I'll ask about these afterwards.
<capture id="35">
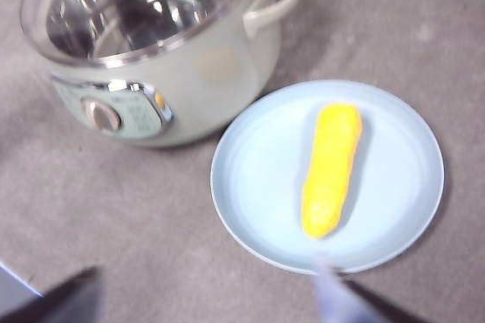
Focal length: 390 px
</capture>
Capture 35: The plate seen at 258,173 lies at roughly 389 mm from the camera.
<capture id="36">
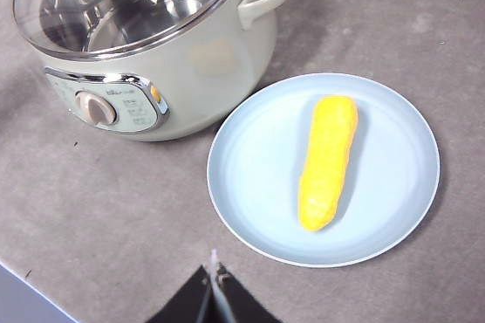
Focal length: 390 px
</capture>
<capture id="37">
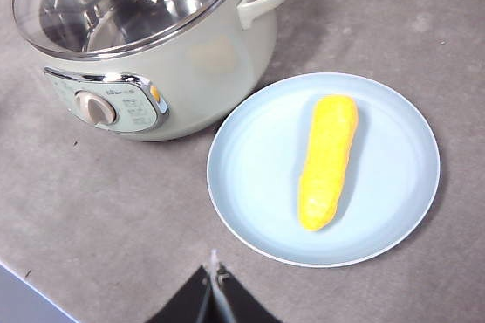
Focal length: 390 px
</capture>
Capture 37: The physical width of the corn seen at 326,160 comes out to 36 mm.
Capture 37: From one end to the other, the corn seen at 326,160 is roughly 129 mm.
